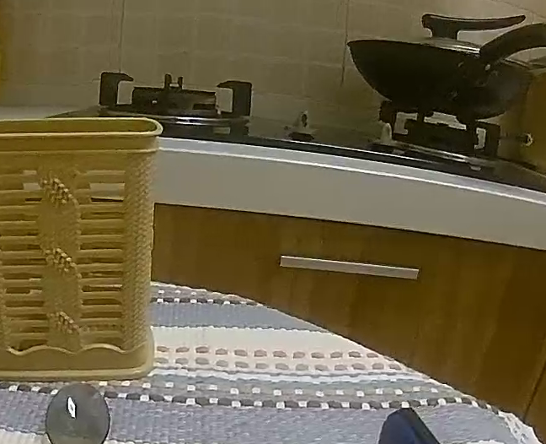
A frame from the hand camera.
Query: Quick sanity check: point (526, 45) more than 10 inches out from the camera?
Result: Yes
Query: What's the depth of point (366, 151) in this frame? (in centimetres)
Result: 57.0
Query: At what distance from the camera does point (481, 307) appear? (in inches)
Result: 21.2
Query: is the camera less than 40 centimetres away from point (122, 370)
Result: Yes
